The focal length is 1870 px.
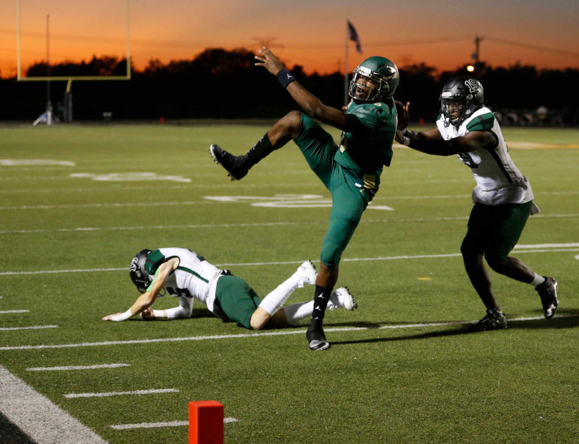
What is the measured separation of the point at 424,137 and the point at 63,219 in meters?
13.5

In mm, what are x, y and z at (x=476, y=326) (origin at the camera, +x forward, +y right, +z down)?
(13281, 1324, 738)

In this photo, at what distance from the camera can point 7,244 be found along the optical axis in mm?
20734

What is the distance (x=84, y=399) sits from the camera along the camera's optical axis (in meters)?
9.78

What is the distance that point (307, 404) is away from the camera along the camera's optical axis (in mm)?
9672

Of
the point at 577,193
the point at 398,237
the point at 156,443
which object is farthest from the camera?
the point at 577,193

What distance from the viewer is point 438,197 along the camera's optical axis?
31547mm

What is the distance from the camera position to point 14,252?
19.7 metres

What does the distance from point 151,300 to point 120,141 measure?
5787 centimetres

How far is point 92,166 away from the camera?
4459 centimetres

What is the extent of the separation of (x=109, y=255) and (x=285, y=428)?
1074cm

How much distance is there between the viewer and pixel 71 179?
1476 inches

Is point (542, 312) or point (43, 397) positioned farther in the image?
point (542, 312)

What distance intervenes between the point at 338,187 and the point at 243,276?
545 cm

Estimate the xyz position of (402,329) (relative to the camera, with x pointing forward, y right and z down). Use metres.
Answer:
(13.28, 0.80, 0.76)

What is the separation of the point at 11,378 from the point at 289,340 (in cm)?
256

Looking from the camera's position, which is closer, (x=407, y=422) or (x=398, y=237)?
(x=407, y=422)

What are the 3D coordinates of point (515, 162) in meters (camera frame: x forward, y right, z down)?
(48.16, 5.81, -1.54)

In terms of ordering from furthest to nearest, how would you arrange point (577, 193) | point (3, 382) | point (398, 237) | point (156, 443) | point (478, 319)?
point (577, 193), point (398, 237), point (478, 319), point (3, 382), point (156, 443)

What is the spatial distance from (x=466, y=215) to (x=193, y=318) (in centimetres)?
1286

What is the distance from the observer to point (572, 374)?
35.9ft

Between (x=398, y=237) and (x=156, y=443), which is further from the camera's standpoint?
(x=398, y=237)

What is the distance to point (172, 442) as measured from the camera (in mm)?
8500
